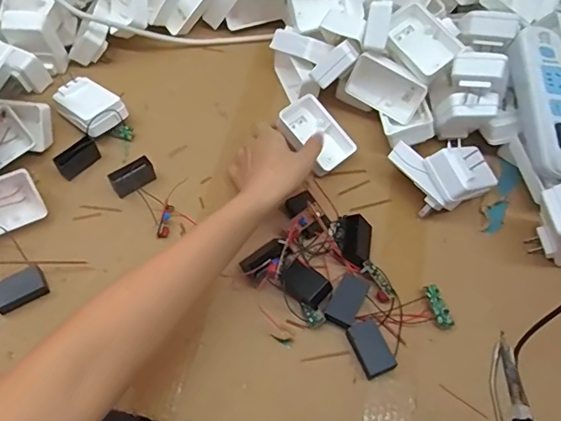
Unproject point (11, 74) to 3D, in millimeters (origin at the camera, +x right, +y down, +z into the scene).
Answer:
(-335, -169, 604)

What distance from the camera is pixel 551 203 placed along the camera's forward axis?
48.2 cm

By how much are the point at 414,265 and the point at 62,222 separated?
386 mm

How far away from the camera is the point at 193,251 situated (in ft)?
1.36

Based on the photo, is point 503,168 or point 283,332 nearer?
point 283,332

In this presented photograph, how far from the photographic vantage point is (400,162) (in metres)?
0.55

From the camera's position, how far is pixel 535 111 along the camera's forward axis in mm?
530

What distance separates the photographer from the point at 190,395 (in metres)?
0.45

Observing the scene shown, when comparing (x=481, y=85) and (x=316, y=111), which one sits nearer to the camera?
(x=481, y=85)

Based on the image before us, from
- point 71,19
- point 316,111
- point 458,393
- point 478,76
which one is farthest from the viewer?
point 71,19

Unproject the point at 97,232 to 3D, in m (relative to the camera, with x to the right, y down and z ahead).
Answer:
(-0.202, 0.024, 0.538)

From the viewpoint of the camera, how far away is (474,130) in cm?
60.1

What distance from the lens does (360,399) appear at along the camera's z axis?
1.484 ft

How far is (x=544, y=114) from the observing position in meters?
0.52

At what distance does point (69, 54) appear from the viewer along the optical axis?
0.66m

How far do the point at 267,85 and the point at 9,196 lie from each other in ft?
1.13

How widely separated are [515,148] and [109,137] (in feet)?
1.60

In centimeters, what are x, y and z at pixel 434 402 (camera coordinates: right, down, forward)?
(14.0, 17.5, 44.6)

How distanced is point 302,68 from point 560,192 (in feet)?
1.04

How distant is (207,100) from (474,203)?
359 millimetres

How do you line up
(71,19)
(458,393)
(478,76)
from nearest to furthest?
(458,393)
(478,76)
(71,19)

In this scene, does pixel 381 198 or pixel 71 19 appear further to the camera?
pixel 71 19
